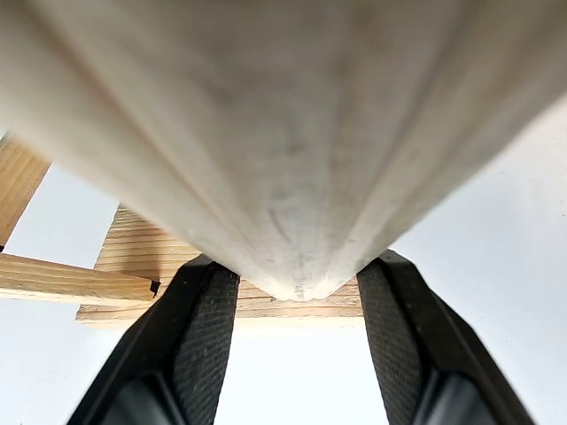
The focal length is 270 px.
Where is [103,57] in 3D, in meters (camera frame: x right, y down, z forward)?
(-0.022, -0.020, 0.032)

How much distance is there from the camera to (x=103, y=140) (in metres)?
0.040

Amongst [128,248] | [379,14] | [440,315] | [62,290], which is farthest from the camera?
[128,248]

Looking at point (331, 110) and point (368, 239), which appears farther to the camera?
point (368, 239)

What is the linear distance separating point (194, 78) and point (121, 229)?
0.183 metres

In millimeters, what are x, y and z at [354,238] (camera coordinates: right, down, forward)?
(15, 2, 62)

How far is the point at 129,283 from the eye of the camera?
156 mm

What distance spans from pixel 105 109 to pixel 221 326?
60 millimetres

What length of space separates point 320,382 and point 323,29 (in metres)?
0.193

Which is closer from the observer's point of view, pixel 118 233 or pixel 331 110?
pixel 331 110

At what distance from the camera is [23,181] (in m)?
0.143

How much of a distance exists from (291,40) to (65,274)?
160 millimetres

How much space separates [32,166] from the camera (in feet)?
0.484

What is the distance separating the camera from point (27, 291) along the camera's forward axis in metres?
0.119

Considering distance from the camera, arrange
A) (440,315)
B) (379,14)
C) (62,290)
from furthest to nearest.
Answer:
(62,290)
(440,315)
(379,14)

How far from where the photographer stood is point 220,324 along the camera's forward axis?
0.076 m

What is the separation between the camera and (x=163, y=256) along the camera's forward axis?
16.8 centimetres

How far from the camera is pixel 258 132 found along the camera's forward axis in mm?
38

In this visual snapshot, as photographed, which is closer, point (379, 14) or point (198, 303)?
point (379, 14)

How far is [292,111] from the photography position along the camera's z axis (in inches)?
1.41

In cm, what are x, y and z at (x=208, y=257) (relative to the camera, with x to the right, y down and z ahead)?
(-2.3, 0.8, 7.6)
